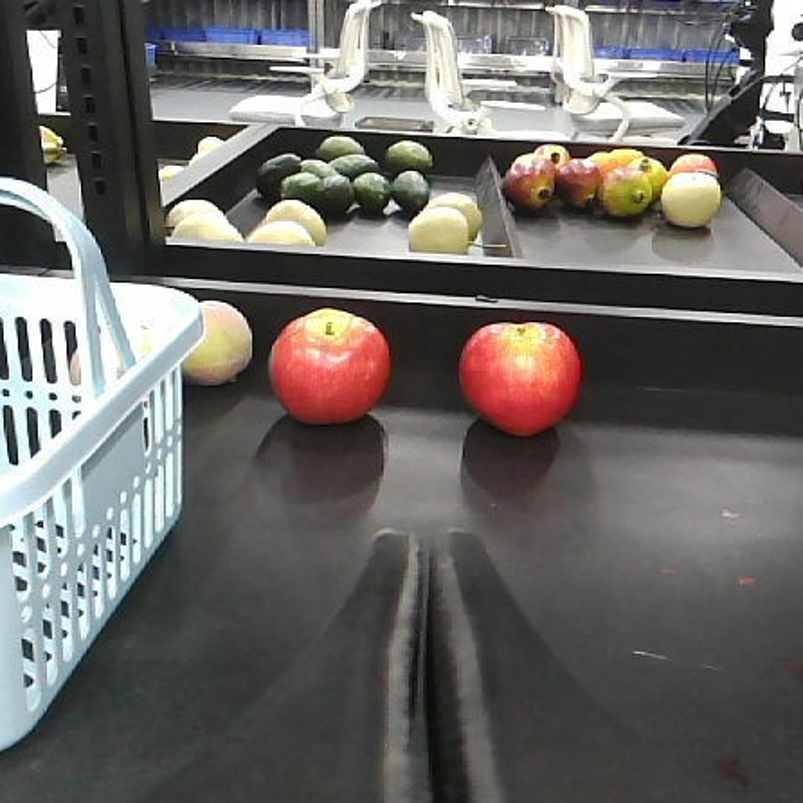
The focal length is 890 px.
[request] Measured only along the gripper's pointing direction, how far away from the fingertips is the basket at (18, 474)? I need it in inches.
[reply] Around 8.8in
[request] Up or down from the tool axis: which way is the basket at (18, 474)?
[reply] Down
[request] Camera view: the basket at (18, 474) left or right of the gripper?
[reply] Left
